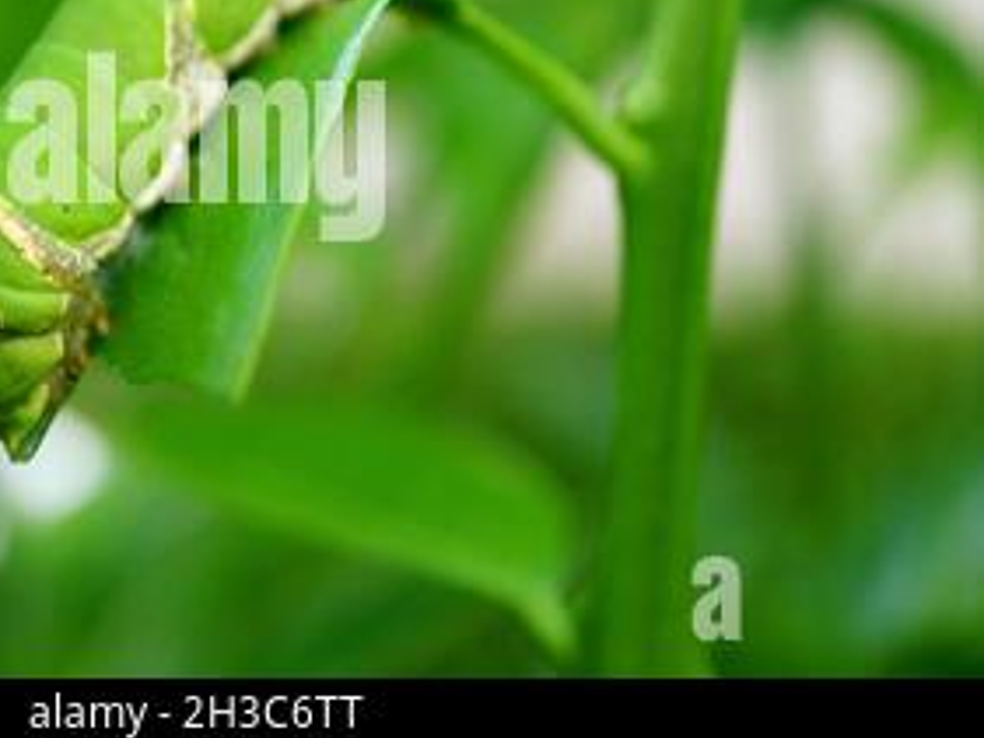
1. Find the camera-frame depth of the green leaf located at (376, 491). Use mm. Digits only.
209
